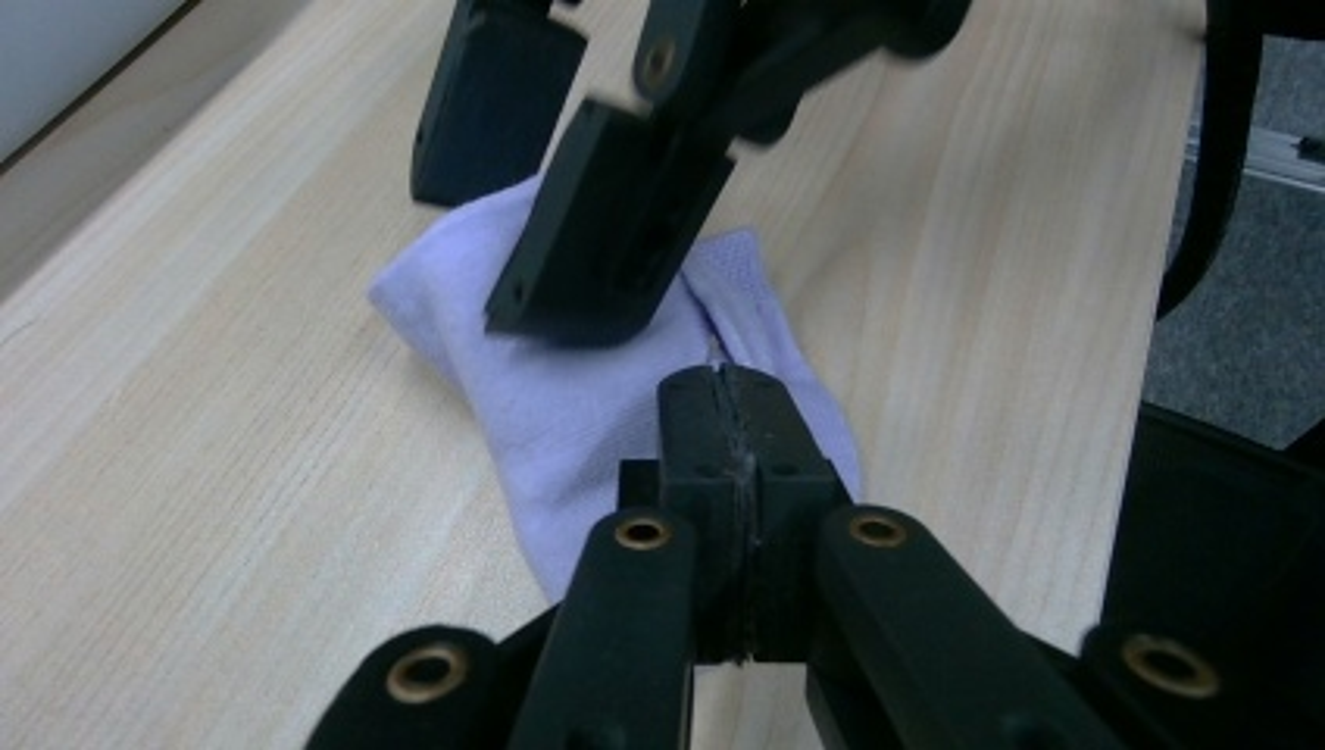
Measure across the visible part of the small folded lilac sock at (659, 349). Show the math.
Real span ≈ 6.3 cm
Opposite edges: (486, 435), (772, 295)
Span in the image = √((772 − 486)² + (435 − 295)²) = 318 px
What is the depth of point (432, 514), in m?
0.129
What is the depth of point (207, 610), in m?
0.121
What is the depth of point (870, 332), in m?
0.144
